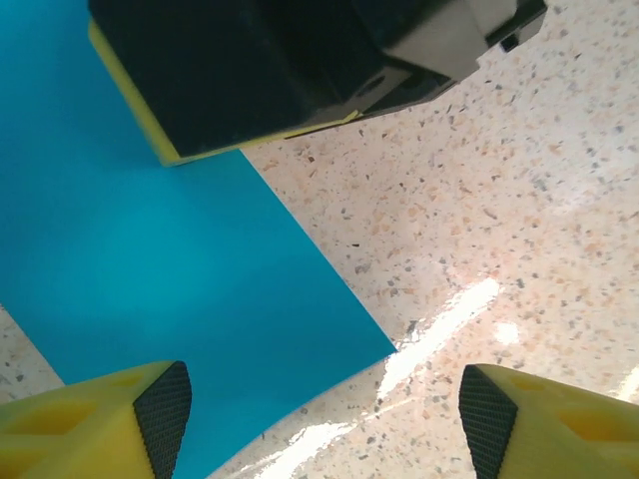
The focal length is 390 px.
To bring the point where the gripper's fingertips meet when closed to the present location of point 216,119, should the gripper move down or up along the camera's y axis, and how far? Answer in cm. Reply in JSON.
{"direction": "up", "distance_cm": 5.7}

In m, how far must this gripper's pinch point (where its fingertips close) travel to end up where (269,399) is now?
0.05

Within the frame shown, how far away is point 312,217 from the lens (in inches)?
5.58

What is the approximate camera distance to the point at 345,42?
6.2 centimetres

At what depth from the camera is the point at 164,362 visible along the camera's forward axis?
0.281 feet

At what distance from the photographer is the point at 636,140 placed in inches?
6.61

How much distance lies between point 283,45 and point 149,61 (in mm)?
30

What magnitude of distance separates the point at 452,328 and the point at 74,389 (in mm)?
123

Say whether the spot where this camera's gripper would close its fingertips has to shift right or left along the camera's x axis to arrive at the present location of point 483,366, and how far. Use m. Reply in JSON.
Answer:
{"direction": "right", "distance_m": 0.035}

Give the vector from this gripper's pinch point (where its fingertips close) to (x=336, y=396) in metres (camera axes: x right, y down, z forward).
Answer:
(0.005, 0.022, 0.045)

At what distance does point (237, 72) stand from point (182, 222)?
0.248 feet

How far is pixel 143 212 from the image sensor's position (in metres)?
0.13

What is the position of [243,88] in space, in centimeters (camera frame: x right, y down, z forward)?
(-1.3, -2.6, 6.8)

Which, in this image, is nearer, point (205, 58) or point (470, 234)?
point (205, 58)

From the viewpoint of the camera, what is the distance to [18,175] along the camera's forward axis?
0.405 feet

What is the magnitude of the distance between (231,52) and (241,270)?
0.08 m

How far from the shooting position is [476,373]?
84 mm

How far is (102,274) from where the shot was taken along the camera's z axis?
0.414ft

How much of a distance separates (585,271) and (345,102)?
0.475 feet

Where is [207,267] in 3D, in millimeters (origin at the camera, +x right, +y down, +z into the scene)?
(-38, 10, 132)

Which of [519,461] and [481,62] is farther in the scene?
[481,62]

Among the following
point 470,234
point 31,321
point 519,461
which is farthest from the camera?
point 470,234

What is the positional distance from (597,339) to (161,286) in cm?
17.1

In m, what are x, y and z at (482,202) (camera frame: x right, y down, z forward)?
(0.065, -0.015, 0.154)

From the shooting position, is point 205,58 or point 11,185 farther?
point 11,185

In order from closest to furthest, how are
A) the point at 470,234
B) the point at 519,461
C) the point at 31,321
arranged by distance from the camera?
the point at 519,461 < the point at 31,321 < the point at 470,234

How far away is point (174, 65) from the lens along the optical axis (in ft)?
0.24
